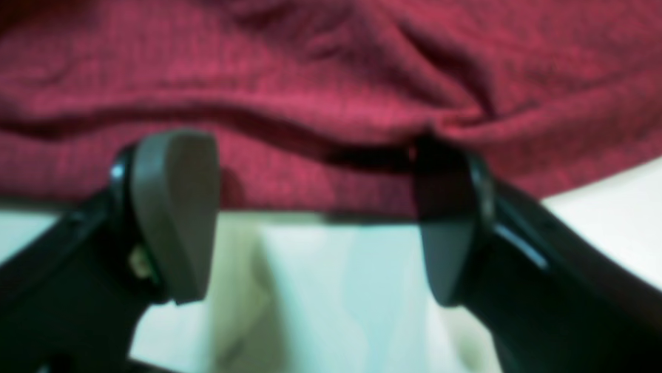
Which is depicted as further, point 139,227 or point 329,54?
point 329,54

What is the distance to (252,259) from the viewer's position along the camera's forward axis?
0.131m

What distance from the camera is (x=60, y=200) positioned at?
126 mm

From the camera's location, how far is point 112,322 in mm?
75

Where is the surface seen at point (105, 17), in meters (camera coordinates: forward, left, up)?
(0.140, 0.079, 0.059)

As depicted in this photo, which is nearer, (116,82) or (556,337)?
(556,337)

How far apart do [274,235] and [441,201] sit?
0.058 meters

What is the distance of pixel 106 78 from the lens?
137mm

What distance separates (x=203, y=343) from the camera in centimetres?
12.7

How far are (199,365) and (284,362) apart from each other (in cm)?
2.7

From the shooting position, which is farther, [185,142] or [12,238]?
[12,238]

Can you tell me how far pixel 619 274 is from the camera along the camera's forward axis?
62mm

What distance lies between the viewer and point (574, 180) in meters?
0.116

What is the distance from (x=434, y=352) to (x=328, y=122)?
7.7cm

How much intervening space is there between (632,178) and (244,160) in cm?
11.6

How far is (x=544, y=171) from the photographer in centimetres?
11.4

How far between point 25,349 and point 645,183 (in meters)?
0.159

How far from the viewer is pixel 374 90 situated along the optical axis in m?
0.116

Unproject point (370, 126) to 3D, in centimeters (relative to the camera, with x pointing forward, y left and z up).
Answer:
(11.1, -1.1, 1.6)

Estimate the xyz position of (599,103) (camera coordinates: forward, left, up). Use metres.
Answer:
(0.116, -0.075, 0.023)

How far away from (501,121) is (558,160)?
0.020 m
